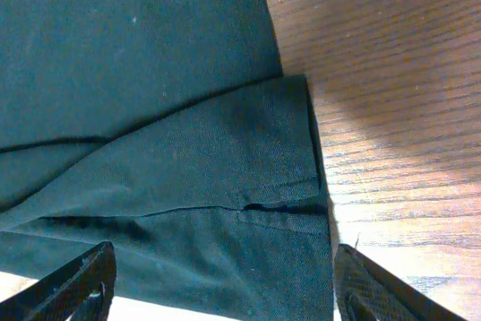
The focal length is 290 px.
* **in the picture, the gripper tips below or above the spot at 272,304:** above
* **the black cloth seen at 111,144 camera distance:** 8 inches
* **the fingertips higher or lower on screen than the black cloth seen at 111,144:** lower
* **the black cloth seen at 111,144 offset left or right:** 3 inches to the left
